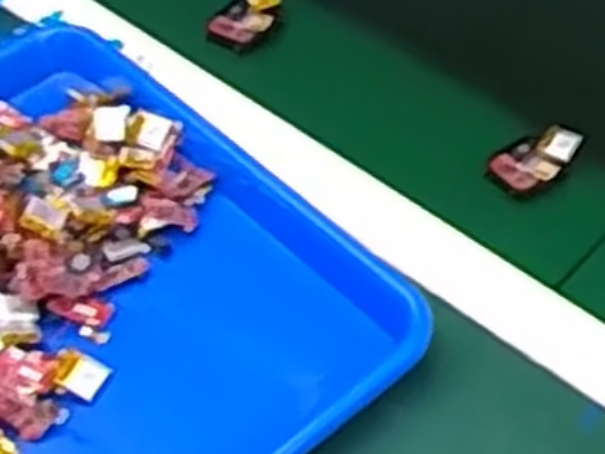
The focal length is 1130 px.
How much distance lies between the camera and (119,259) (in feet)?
2.020

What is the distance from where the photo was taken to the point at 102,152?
0.656 meters

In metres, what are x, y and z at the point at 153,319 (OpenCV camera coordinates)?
(-0.074, 0.048, 0.603)

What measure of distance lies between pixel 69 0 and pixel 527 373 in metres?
0.427

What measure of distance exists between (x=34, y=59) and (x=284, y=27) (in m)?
0.153

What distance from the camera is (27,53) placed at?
71.1 centimetres

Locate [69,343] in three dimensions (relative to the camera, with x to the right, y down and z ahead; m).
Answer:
(-0.112, 0.058, 0.591)

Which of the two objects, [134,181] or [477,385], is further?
[134,181]

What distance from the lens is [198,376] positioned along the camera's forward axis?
1.898ft

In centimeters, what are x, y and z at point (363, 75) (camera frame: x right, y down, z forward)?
(3.9, -9.5, 71.4)

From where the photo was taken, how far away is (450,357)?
0.562 metres

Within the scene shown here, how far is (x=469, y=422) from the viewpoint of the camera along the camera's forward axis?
550 millimetres

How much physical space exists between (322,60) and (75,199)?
0.186m

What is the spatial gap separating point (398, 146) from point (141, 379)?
0.211 metres

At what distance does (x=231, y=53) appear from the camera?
0.738m

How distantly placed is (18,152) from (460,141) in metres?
0.248

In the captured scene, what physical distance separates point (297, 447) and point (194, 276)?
0.134 m

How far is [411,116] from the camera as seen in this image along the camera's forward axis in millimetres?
689

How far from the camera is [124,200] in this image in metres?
0.629

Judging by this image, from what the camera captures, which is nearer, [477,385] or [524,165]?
[477,385]
